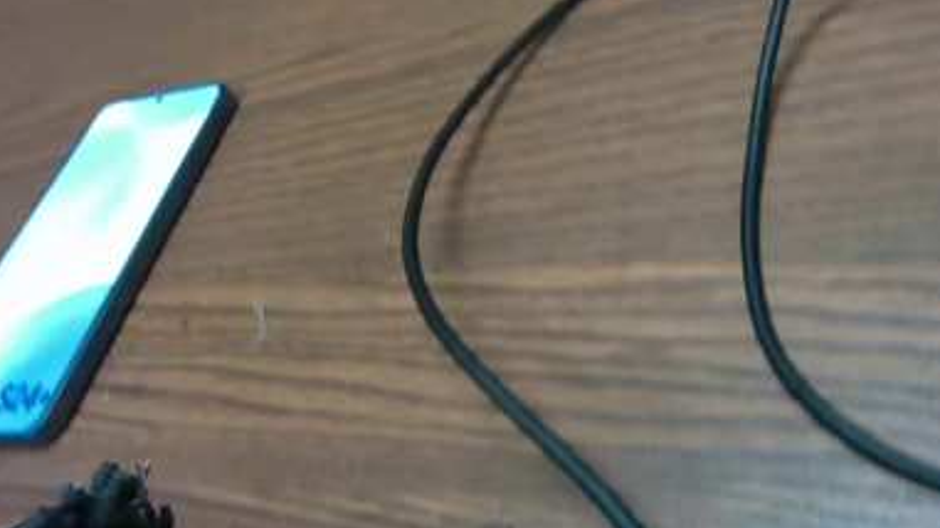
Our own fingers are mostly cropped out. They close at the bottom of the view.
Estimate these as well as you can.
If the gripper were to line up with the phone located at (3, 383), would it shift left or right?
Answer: left
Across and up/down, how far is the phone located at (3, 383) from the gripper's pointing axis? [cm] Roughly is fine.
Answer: left by 19 / down by 9
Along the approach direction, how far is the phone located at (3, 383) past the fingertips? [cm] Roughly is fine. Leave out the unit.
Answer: 15
